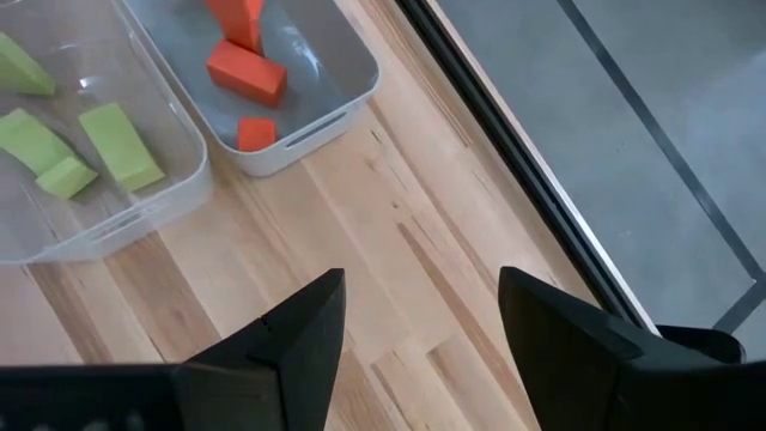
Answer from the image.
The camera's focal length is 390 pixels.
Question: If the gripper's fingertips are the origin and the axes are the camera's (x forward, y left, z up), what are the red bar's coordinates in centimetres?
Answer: (23.0, 13.8, 14.5)

